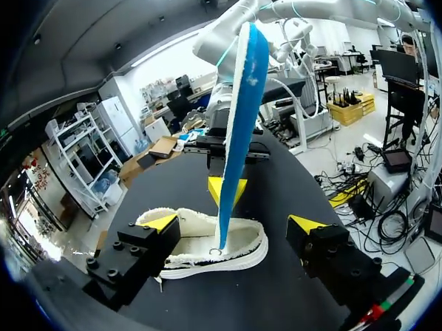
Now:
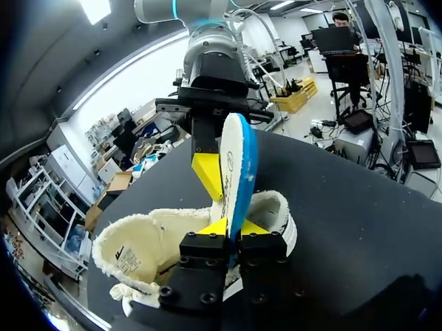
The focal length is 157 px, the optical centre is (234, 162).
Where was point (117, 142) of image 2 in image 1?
[170, 104]
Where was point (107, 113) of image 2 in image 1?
[165, 76]
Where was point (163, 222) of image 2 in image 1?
[185, 216]
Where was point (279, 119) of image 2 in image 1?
[330, 127]
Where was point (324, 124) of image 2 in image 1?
[369, 148]
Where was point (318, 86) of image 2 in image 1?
[376, 104]
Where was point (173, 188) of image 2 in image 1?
[204, 178]
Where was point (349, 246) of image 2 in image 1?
[287, 279]
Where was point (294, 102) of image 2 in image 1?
[349, 114]
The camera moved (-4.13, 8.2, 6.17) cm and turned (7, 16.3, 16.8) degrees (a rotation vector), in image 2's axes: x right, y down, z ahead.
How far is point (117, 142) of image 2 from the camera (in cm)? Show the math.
Match in image 1: (170, 104)
Lens distortion: too large to triangulate
Depth ≈ 248.7 cm
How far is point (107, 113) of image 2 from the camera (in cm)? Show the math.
Match in image 1: (165, 76)
Lens distortion: too large to triangulate
Depth ≈ 312.6 cm
